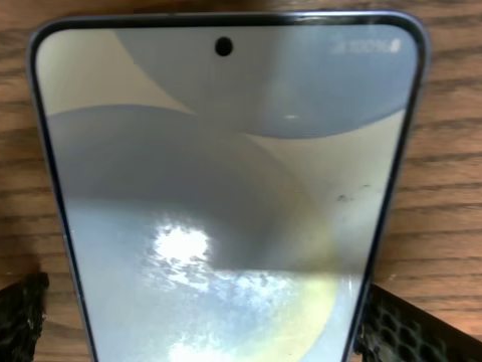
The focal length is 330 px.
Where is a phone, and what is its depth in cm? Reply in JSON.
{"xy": [225, 119], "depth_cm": 6.8}
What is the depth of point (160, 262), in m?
0.09
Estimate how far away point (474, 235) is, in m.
0.09
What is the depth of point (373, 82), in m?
0.07
